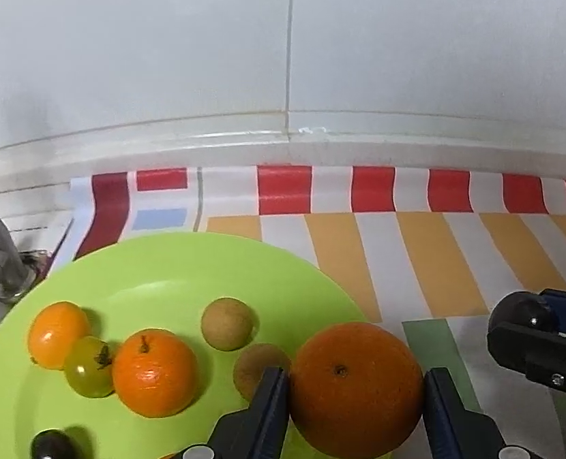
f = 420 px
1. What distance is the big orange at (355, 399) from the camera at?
99 millimetres.
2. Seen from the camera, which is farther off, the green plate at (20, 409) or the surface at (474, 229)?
The surface at (474, 229).
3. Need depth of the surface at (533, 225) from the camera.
300 millimetres.
